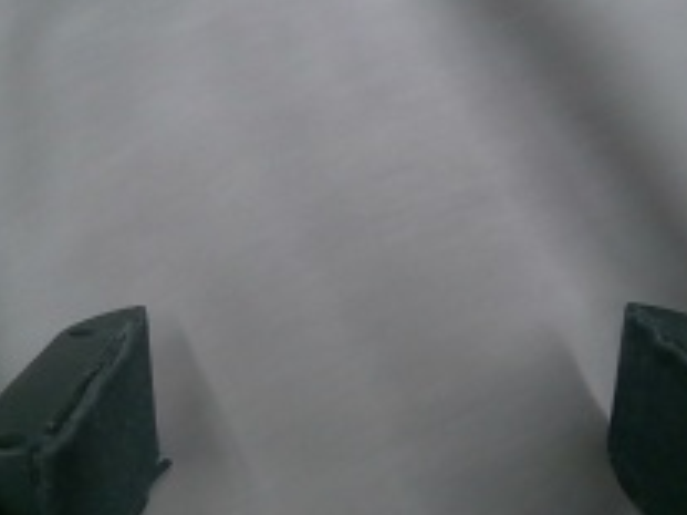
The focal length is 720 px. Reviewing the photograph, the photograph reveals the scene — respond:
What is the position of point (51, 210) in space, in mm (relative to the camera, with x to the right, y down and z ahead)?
(-69, -11, 170)

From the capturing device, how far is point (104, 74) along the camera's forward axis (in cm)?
18.0

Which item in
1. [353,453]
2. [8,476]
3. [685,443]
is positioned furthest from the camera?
[353,453]

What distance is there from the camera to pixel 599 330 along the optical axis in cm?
15.7

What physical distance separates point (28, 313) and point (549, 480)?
0.122m

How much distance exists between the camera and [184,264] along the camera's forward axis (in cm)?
16.6

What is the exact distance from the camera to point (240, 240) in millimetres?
165

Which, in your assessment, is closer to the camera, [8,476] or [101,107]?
[8,476]

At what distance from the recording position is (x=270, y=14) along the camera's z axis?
0.599 ft

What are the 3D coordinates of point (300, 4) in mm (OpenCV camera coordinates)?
(-11, -62, 182)

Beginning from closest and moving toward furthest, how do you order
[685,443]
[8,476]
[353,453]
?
[8,476] → [685,443] → [353,453]

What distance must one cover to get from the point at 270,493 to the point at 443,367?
46mm

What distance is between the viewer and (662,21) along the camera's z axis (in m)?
0.162

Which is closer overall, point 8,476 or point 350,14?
point 8,476

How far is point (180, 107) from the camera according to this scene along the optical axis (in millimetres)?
176

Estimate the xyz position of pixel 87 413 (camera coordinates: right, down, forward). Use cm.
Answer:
(-2.8, 1.7, 7.9)

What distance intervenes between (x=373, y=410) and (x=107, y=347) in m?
0.076

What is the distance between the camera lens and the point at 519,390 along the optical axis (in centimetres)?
15.3

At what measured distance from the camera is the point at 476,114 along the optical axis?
172 mm

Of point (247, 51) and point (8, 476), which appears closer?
point (8, 476)

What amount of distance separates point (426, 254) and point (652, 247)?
0.161 feet

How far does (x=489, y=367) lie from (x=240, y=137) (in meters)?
0.078

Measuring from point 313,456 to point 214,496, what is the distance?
2.3cm
